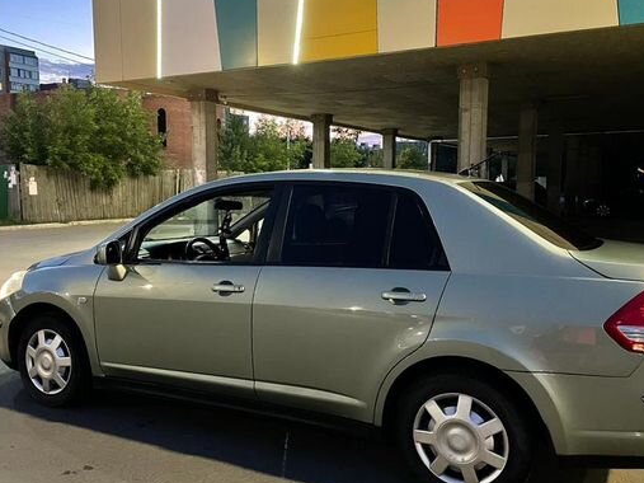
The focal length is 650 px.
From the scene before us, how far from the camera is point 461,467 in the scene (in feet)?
11.1

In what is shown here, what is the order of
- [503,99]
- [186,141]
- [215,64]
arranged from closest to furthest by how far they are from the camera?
[215,64] < [503,99] < [186,141]

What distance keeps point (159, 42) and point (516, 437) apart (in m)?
12.7

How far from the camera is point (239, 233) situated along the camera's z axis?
4.81 metres

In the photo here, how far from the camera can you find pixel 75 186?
28.7 meters

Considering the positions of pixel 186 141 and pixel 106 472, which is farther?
pixel 186 141

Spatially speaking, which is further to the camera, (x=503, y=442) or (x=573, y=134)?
(x=573, y=134)

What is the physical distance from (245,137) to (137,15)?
33830 mm

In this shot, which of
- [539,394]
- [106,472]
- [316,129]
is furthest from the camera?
[316,129]

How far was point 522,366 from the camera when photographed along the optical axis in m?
3.20

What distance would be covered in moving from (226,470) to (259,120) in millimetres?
50591

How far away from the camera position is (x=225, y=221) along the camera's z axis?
5.28 meters

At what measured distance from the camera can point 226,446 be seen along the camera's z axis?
4.15 metres

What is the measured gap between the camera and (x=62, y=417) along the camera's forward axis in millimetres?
4579

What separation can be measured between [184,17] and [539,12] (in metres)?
7.17

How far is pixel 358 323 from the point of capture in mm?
3549

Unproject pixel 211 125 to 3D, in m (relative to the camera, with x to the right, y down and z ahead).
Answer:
(-2.93, -3.08, 17.02)

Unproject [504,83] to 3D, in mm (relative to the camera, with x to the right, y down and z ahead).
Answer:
(4531, -3925, 16286)

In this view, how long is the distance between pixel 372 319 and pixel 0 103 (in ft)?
161

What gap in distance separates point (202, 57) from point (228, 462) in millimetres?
11228

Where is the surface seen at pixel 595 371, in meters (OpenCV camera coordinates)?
(1.29, 0.62, 3.11)

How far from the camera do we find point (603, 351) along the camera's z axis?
309 cm

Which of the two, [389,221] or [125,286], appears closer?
[389,221]
